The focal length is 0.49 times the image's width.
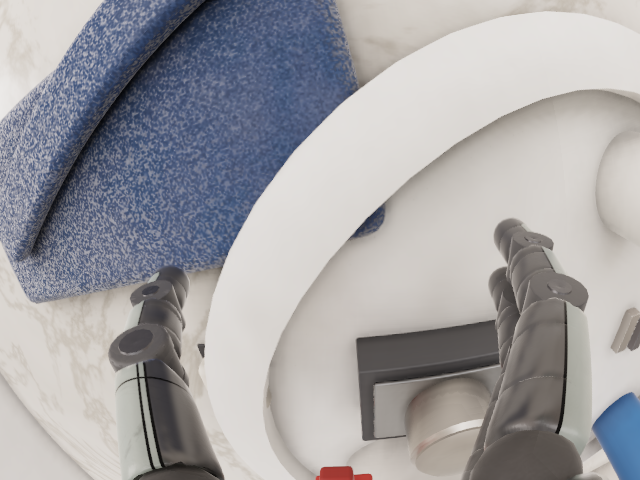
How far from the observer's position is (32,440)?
1.215ft

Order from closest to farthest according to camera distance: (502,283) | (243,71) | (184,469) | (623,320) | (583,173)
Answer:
1. (184,469)
2. (502,283)
3. (243,71)
4. (583,173)
5. (623,320)

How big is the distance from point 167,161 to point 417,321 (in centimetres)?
19.8

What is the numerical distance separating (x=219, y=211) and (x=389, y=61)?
13.5cm

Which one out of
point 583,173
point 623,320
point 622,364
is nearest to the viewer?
point 583,173

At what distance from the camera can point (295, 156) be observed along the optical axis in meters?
0.16

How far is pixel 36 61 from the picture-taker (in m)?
0.16

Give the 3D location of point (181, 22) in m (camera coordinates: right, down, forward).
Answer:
(-0.074, -0.117, 0.129)

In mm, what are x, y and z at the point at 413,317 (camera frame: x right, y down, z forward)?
(67, 56, 215)

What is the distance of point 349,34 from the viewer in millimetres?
160

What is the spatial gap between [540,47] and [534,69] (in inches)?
0.65

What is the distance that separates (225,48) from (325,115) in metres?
0.07

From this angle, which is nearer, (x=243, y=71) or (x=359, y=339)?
(x=243, y=71)

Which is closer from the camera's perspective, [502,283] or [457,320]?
[502,283]

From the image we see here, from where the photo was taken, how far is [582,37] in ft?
0.37

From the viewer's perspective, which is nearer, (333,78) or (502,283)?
(502,283)

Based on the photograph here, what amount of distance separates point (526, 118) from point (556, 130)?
2.7 cm

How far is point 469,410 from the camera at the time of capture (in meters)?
0.16

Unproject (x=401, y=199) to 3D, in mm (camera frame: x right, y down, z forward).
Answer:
(49, -24, 183)

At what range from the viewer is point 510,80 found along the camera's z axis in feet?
0.42

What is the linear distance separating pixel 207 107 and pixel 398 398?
219mm

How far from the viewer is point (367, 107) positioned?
146 mm

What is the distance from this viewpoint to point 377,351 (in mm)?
207
